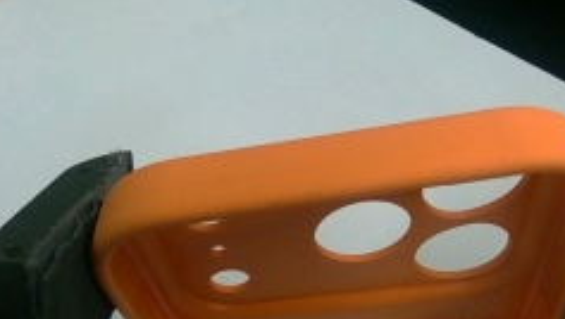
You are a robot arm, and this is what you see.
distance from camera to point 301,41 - 38.4 cm.
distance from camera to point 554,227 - 7.7 cm.
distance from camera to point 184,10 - 38.1 cm.
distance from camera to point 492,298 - 8.9 cm.
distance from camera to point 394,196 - 7.5 cm.
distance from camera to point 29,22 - 33.7 cm.
